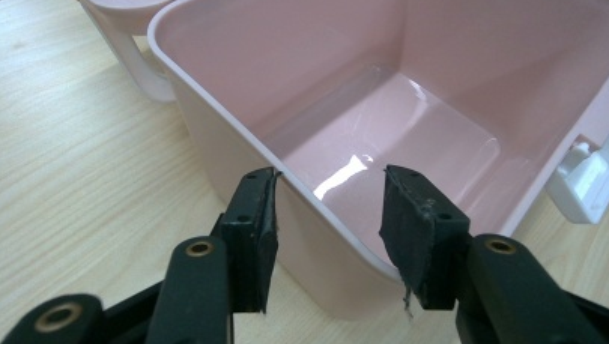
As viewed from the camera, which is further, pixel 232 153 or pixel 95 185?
pixel 95 185

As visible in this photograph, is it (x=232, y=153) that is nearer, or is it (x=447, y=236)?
(x=447, y=236)

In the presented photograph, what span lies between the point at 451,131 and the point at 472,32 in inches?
3.07

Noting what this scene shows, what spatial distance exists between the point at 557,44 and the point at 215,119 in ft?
0.737

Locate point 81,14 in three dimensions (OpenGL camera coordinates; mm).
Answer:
(-231, 164, -335)

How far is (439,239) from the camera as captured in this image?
0.071 meters

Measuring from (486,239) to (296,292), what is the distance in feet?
0.505

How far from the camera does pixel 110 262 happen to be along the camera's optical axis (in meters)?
0.207

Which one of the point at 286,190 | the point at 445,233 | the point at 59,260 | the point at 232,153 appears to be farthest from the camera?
the point at 59,260

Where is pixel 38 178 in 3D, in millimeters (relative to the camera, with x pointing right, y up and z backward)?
(-193, -4, -235)

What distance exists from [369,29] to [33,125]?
11.11 inches

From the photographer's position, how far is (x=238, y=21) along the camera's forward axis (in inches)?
6.99

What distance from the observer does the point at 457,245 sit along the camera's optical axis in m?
0.071

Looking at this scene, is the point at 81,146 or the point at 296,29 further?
the point at 81,146

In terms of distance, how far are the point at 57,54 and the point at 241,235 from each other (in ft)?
1.116

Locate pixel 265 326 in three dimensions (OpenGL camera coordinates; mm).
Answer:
(-23, -91, -192)

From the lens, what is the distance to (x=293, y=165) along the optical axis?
0.247m

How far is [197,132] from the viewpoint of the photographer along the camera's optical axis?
0.166m

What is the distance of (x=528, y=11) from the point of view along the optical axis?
0.210 m

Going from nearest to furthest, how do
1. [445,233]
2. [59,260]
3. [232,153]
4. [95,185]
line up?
[445,233] → [232,153] → [59,260] → [95,185]

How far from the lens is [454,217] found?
71mm

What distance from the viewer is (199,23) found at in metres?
0.159

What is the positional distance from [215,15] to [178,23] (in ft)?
0.088
